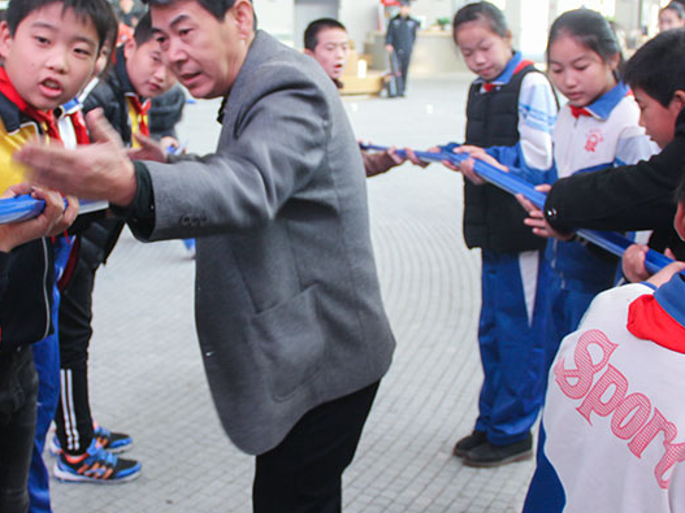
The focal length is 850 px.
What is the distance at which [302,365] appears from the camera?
2.09 metres

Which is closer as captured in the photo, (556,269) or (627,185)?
(627,185)

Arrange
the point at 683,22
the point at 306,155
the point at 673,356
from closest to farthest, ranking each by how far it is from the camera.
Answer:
1. the point at 673,356
2. the point at 306,155
3. the point at 683,22

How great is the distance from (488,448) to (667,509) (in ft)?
8.04

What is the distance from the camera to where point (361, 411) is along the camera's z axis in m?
2.31

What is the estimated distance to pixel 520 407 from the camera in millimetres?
3757

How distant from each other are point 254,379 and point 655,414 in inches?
37.4

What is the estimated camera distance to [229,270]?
6.64 feet

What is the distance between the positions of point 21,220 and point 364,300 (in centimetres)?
89

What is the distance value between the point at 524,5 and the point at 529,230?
24056mm

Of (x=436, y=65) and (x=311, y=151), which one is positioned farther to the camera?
(x=436, y=65)

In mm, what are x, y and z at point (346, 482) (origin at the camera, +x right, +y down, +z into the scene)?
(13, 943, 3579)

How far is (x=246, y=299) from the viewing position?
203 cm

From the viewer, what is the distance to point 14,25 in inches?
94.9

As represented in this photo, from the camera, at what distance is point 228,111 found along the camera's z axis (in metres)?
2.04

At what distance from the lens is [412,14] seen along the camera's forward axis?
2650 centimetres

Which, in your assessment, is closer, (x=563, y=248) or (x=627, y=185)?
(x=627, y=185)

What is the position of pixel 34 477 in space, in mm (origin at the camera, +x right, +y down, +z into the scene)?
(-1105, 793, 2990)

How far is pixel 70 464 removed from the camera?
138 inches

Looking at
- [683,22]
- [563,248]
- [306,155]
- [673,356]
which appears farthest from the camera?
[683,22]

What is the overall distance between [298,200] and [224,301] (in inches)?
11.9

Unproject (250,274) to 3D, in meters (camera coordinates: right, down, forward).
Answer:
(-0.22, 0.04, 2.02)

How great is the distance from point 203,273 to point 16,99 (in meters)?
0.81
